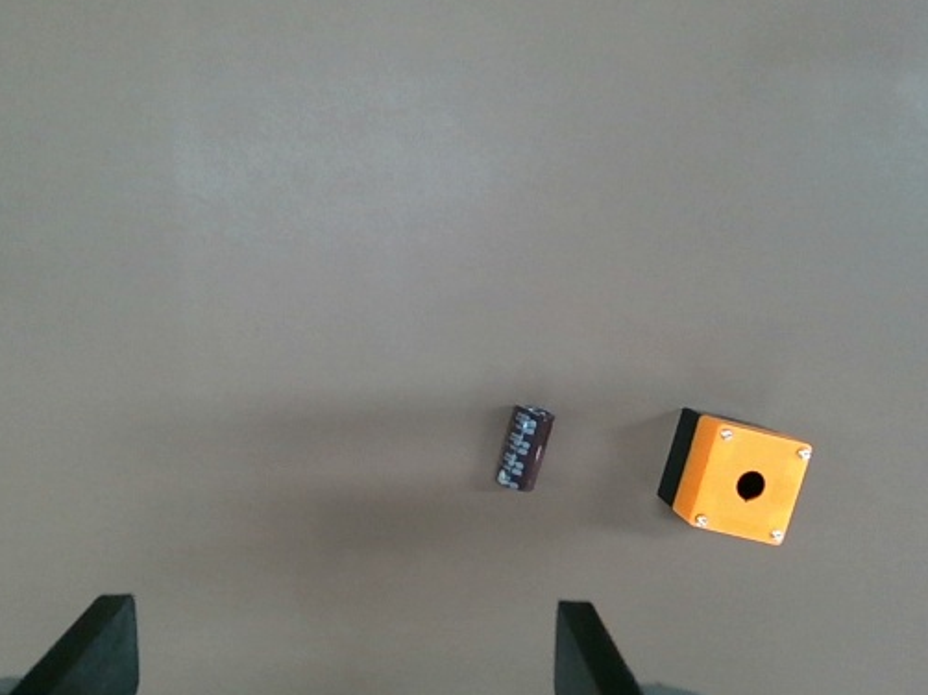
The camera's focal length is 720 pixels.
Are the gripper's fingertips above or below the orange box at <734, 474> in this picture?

In the picture, the gripper's fingertips are below the orange box at <734, 474>.

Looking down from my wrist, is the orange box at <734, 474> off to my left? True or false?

False

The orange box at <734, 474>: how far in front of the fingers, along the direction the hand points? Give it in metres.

Close to 0.344 m.

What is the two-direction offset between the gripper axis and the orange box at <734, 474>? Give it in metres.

Move 0.256 m right and 0.065 m down.

